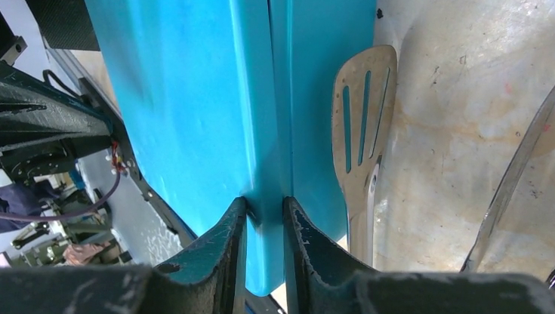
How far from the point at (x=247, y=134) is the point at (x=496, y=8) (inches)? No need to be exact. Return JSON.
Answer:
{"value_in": 4}
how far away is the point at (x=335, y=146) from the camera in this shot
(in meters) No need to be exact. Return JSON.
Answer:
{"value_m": 0.13}
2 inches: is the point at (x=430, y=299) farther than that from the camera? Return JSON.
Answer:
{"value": false}
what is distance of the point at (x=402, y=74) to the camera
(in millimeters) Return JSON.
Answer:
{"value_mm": 145}
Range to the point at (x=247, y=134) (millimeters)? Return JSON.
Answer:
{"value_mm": 122}
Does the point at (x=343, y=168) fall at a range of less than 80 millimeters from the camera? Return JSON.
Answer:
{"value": false}
